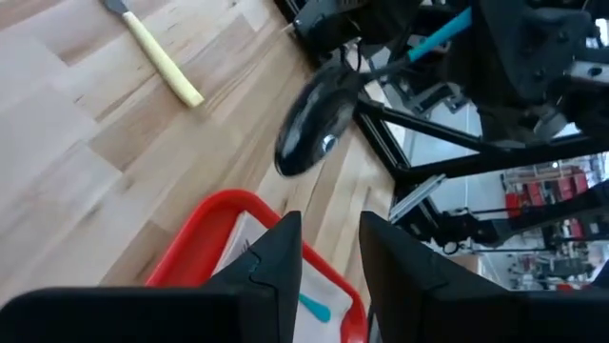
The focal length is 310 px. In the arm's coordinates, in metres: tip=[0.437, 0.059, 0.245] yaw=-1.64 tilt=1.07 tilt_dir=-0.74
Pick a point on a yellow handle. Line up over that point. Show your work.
Yellow handle: at (186, 91)
Spot straight below the gripper: (103, 273)
Gap right in the picture ≈ 0.030 m
Gap up in the picture ≈ 0.191 m
Picture right, in the arm's axes = (cos(yaw), sin(yaw)) = (cos(-1.64), sin(-1.64)) = (-0.069, -0.998)
Picture up, in the arm's axes = (-sin(yaw), cos(yaw)) = (0.998, -0.069)
Move = gap right · picture right + gap up · picture up = 0.030 · (-0.069, -0.998) + 0.191 · (0.998, -0.069) = (0.189, -0.043) m
New position = tip + move = (0.437, 0.059) + (0.189, -0.043) = (0.626, 0.016) m
Length of the move = √(0.189² + (-0.043)²) = 0.194 m
Already lined up (within 0.02 m)? 0.194 ≥ 0.02, so no
